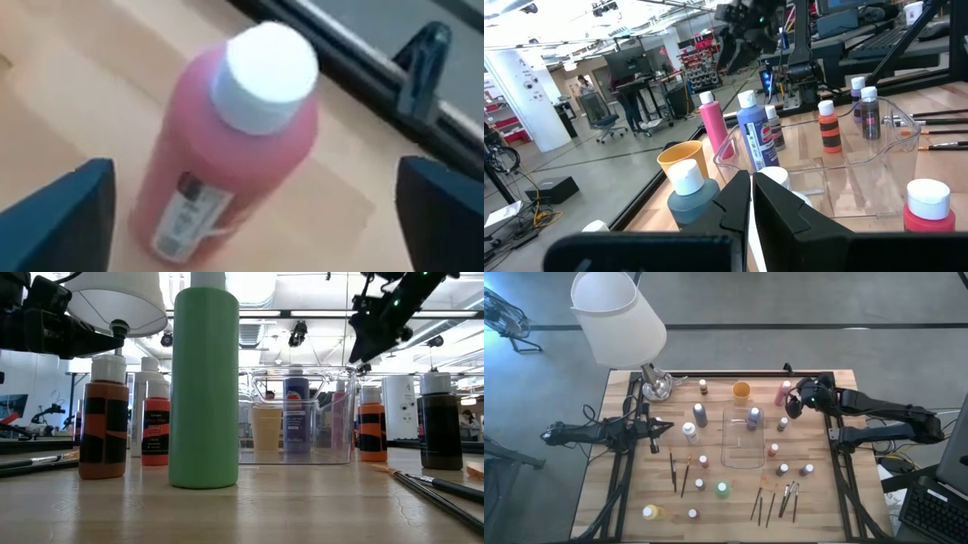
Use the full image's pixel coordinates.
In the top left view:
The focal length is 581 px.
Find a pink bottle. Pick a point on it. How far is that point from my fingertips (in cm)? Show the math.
Where the fingertips would meet: at (272, 186), depth ≈ 10.9 cm
Pink bottle: at (227, 151), depth ≈ 17.7 cm
Ahead = object depth - fingertip depth = 17.7 - 10.9 = 6.8 cm
Right of the fingertips ≈ -0.7 cm
Down from the fingertips ≈ 0.1 cm
Distance = √(ahead² + right² + down²) = √(6.8² + (-0.7)² + 0.1²) = 6.8 cm
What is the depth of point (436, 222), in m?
0.092
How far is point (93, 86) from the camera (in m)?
0.330
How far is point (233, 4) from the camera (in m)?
0.379
